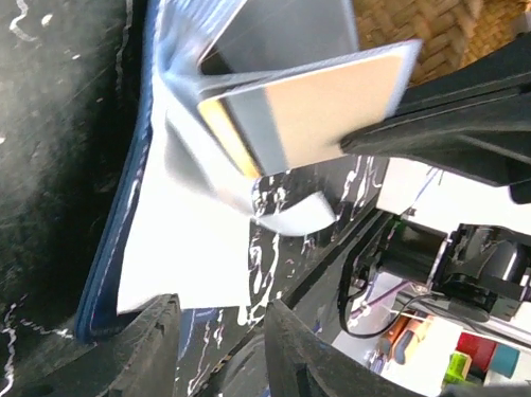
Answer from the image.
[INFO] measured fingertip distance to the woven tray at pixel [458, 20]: 158 mm.
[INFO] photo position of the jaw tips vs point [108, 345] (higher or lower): Higher.
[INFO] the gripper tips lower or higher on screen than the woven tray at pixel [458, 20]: Lower.
